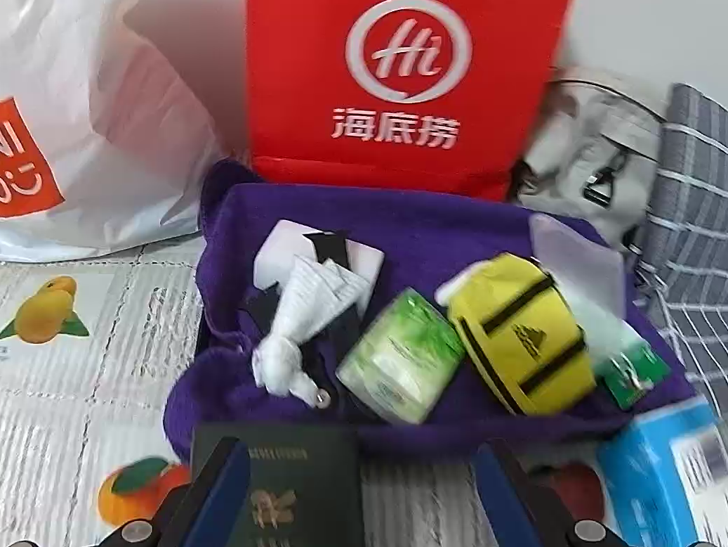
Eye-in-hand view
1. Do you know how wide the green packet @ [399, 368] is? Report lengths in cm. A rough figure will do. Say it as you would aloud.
Six centimetres
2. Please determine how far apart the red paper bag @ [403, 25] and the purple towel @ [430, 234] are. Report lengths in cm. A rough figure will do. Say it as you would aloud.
Eighteen centimetres
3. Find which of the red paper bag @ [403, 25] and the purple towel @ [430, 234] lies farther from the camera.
The purple towel
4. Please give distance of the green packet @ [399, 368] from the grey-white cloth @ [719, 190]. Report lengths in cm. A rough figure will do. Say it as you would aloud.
Thirty-five centimetres
